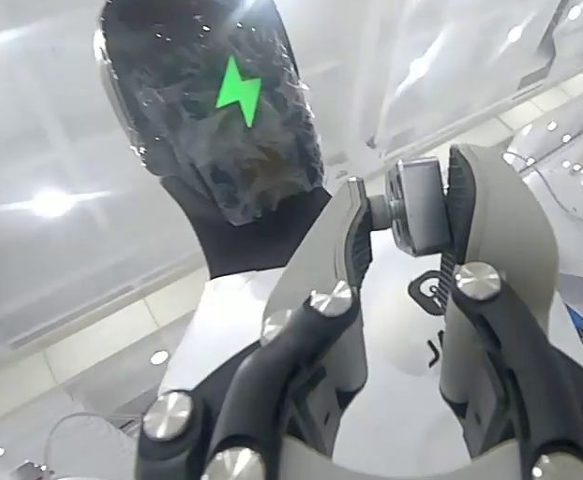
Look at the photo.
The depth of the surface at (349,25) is 4.21 metres.
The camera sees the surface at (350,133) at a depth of 5.29 metres.
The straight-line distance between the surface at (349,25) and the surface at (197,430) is 4.70 metres.
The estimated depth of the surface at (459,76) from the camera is 5.26 metres.
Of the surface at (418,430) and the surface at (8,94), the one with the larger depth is the surface at (8,94).
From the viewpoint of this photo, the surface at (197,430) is 0.08 metres away.
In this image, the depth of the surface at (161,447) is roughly 0.08 metres.
